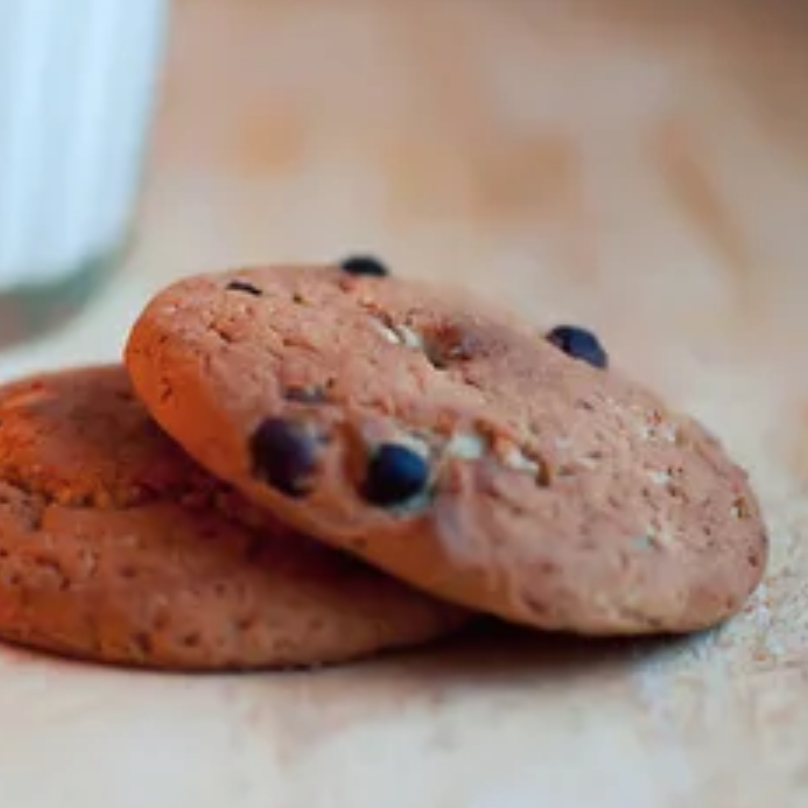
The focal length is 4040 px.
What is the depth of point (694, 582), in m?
0.38
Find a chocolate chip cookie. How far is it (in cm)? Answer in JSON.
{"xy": [456, 449], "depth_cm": 37.4}
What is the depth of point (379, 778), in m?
0.36
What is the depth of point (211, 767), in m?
0.36
